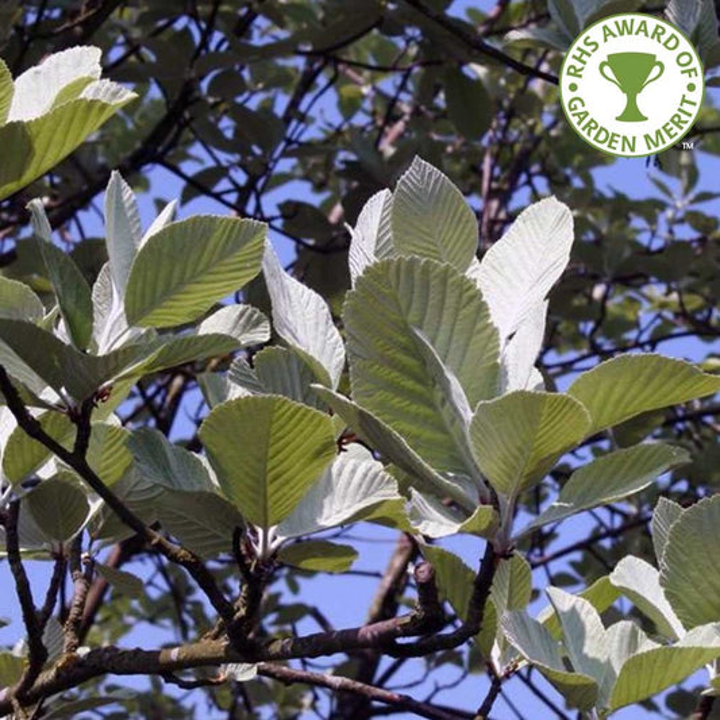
| the leaf @ 405,350 len | 120 mm |
| sensor-to-leaf @ 405,350 distance | 1118 mm |
| the leaf @ 405,350 width across | 81 mm |
